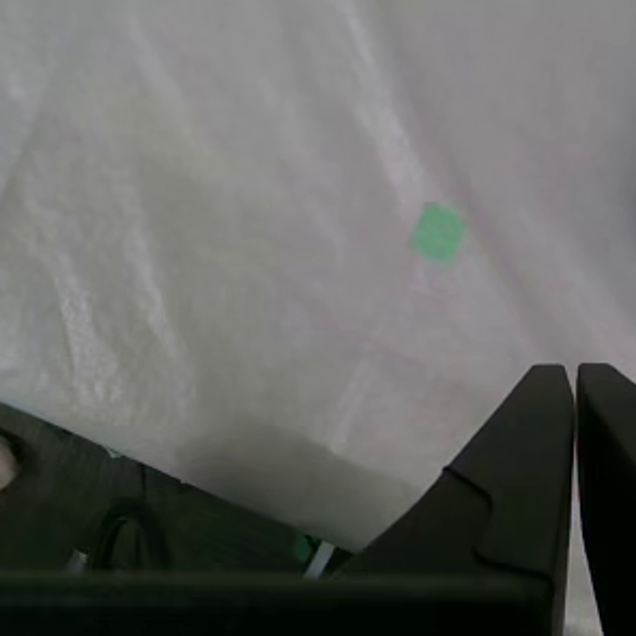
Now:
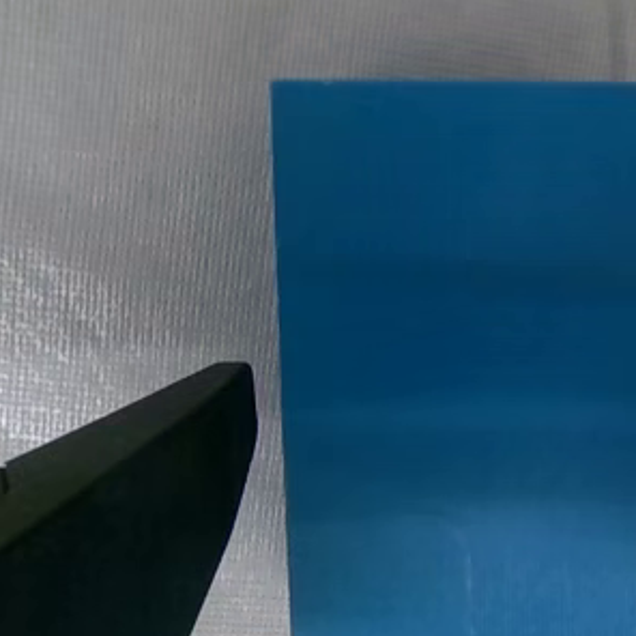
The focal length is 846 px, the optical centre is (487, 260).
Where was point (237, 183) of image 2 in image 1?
out of view
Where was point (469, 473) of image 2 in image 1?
out of view
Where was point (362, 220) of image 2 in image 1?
out of view
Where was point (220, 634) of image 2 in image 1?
[612, 254]
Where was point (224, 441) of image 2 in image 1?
on the gripper
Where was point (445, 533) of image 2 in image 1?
out of view
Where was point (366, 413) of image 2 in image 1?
out of view
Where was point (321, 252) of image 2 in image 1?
out of view
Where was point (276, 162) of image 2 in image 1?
out of view
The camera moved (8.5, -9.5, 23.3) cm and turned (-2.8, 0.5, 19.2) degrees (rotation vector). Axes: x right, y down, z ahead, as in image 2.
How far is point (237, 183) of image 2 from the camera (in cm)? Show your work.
Match in image 1: out of view, so can't triangulate
Depth by eye ~ 11.9 cm
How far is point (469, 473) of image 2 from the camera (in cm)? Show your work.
Match in image 1: out of view, so can't triangulate
Depth by eye ~ 9.0 cm
